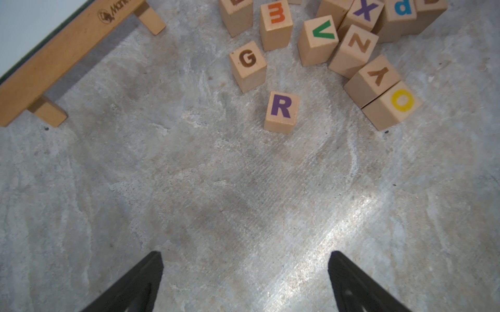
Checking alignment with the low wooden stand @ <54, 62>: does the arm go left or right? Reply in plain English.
To bring the tool in line with the low wooden stand @ <54, 62>, nudge it left.
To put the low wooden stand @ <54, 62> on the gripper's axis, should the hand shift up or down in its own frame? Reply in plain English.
In the tool frame, the vertical direction toward the low wooden stand @ <54, 62> is up.
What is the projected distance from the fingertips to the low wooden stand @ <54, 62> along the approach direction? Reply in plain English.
In the gripper's forward direction, the gap from the tips to the low wooden stand @ <54, 62> measures 11.5 cm.
